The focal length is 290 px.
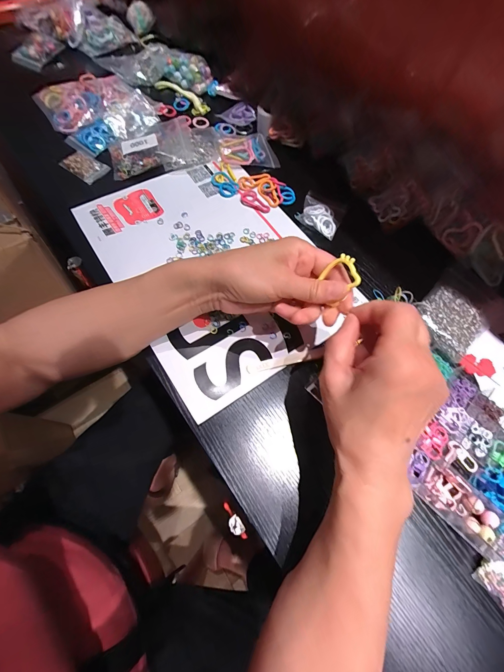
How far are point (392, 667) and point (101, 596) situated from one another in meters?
0.319

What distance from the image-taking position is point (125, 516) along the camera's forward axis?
19.01 inches

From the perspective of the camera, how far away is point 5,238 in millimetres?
650

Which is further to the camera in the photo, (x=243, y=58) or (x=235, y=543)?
(x=235, y=543)

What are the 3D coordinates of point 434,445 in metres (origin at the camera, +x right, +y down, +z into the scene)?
(0.180, 0.109, 0.282)

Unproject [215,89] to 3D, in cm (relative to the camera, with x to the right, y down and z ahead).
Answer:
(-6.2, -42.4, 49.0)

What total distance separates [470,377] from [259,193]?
0.352 metres

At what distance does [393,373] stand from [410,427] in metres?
0.043

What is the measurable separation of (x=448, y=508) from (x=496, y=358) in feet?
0.588

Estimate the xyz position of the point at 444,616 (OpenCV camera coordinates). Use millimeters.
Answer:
(159, 233, 236)

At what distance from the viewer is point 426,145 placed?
38.5 cm

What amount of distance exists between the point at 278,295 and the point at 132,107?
0.418 metres

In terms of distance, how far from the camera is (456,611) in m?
0.238

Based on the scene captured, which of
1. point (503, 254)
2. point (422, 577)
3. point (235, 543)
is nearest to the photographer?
point (422, 577)

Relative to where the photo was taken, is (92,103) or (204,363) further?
(92,103)

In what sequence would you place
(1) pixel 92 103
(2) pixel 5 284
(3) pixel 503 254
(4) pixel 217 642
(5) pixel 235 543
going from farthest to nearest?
(5) pixel 235 543, (2) pixel 5 284, (1) pixel 92 103, (4) pixel 217 642, (3) pixel 503 254

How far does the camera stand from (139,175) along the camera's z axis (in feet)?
1.324

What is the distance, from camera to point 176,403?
11.20 inches

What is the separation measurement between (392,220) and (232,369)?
304 mm

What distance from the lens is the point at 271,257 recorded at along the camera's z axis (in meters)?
0.247

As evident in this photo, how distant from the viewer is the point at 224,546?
720 mm

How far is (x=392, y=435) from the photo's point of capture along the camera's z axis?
0.615 ft
